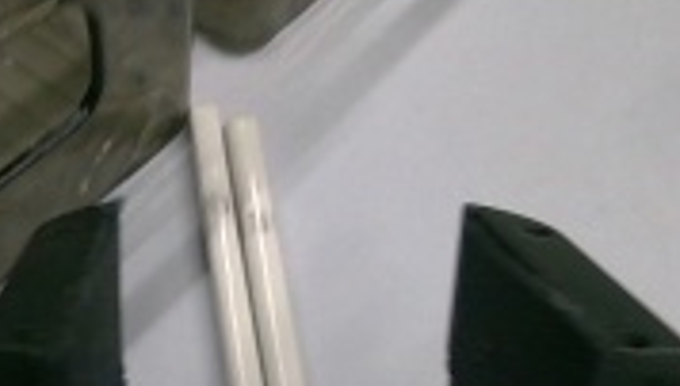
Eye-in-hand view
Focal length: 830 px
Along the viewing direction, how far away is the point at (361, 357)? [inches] Roughly 7.0 inches from the viewpoint.
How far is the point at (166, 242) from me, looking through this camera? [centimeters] It's about 18.6 centimeters away.
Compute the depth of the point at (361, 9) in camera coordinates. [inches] That's 9.6 inches.
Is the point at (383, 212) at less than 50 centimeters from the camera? Yes
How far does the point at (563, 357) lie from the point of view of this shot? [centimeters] Approximately 8.0 centimeters.
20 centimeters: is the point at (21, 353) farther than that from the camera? No
